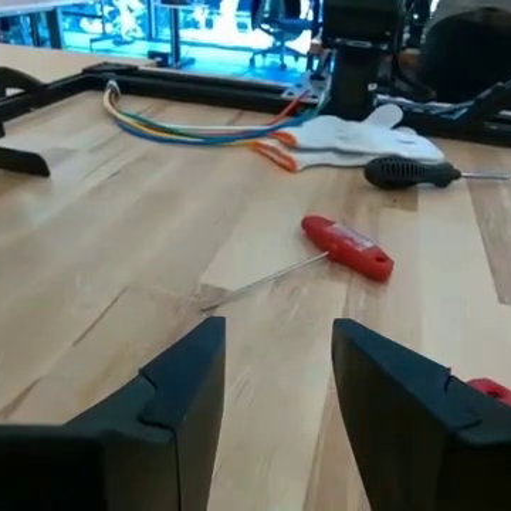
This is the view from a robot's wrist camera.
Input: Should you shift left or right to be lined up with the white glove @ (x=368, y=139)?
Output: right
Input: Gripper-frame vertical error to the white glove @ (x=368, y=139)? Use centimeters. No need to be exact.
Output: up by 1cm
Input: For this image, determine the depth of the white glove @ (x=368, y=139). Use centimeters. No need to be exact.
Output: 47cm
